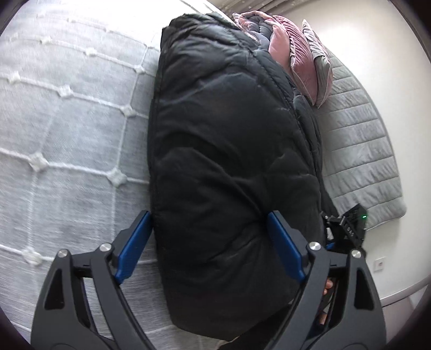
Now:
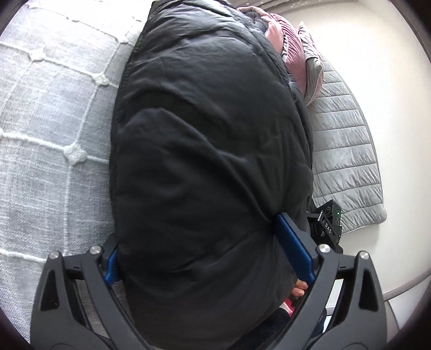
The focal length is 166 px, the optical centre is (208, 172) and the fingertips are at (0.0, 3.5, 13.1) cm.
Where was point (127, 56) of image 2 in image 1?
[149, 87]
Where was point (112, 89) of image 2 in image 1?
[140, 119]
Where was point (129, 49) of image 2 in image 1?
[148, 79]
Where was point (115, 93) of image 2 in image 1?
[144, 123]
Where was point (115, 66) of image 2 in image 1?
[138, 97]
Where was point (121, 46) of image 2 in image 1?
[140, 76]
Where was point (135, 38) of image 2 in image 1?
[151, 68]
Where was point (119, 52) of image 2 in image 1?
[139, 82]
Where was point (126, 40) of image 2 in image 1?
[143, 70]
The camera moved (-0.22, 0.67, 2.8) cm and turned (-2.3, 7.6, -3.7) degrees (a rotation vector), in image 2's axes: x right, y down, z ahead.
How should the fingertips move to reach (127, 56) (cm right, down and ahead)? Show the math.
Same point in image 1: (149, 87)
Lens distortion: too large to triangulate
Estimated depth ≈ 12.6 cm
Right of the camera ≈ -8.4 cm
Down from the camera ≈ -12.0 cm
Offset = (right, down, depth) - fingertips = (-8.4, -12.0, 12.6) - (0.0, 3.5, 13.1) = (-8.4, -15.5, -0.5) cm
Between the fingers? no
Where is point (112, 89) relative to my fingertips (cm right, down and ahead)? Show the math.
Same point in image 1: (140, 119)
Lens distortion: too large to triangulate
Estimated depth ≈ 11.3 cm
Right of the camera ≈ -8.3 cm
Down from the camera ≈ -7.2 cm
Offset = (right, down, depth) - fingertips = (-8.3, -7.2, 11.3) - (0.0, 3.5, 13.1) = (-8.3, -10.7, -1.8) cm
Between the fingers? no
